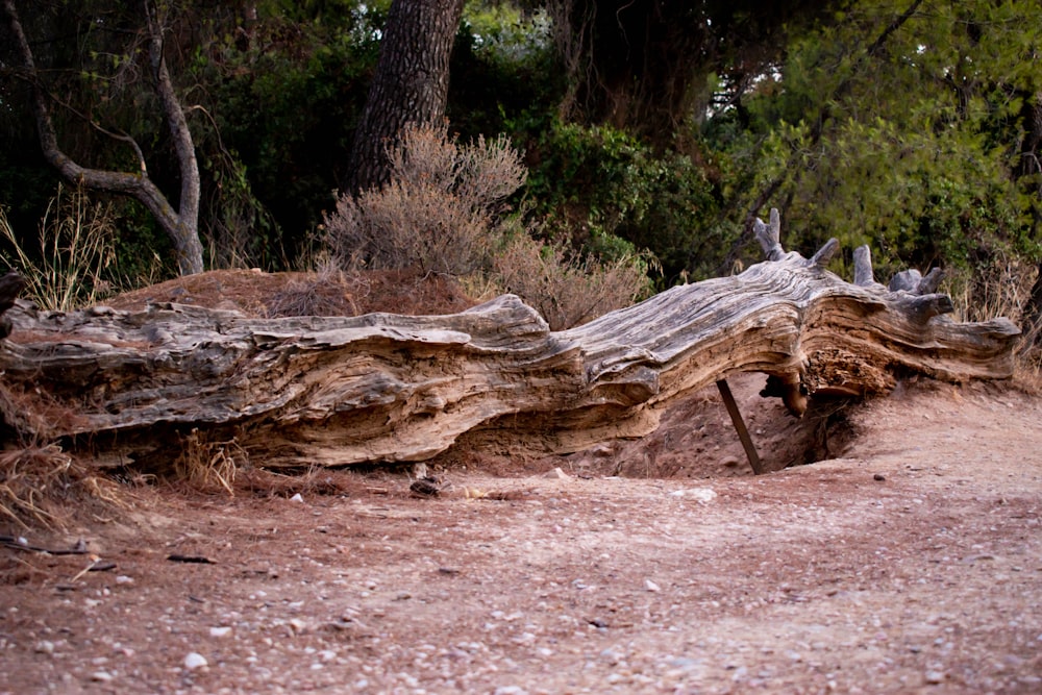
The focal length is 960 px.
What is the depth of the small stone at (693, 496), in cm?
516.0
